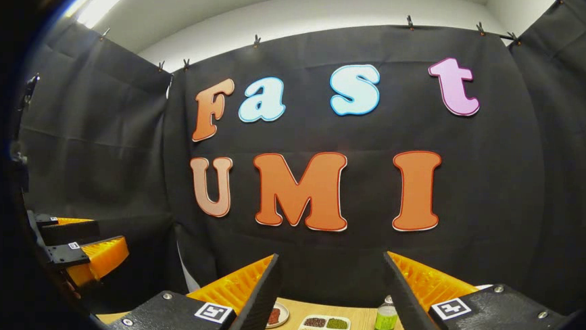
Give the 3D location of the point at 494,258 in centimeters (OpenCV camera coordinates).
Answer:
(70.5, 40.9, 44.6)

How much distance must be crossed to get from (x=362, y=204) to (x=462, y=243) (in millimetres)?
408

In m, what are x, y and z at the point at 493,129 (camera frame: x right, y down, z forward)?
(0.710, -0.143, 0.515)

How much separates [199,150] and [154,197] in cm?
36.0

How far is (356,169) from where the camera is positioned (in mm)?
700

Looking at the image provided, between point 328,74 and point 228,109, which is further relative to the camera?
point 228,109

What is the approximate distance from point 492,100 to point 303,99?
765mm

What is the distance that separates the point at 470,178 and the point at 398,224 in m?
0.313

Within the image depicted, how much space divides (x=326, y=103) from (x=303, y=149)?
21.6 centimetres

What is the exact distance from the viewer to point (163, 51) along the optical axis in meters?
1.334

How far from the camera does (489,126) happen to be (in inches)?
20.59

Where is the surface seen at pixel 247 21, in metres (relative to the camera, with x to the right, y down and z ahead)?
(-0.328, -0.990, 1.042)

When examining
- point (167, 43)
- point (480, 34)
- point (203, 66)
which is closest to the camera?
point (480, 34)

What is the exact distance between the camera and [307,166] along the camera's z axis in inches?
30.09

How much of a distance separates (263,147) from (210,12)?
55.51 inches

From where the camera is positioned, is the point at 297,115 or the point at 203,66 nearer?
the point at 297,115

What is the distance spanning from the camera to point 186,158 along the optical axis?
1009mm

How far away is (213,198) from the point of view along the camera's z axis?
36.32 inches

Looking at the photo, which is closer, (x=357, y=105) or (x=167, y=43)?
(x=357, y=105)

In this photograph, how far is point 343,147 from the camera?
726 millimetres

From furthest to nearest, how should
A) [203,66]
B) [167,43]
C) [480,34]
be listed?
1. [167,43]
2. [203,66]
3. [480,34]

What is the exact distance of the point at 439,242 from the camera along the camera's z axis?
0.561 metres

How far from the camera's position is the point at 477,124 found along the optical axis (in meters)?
0.545
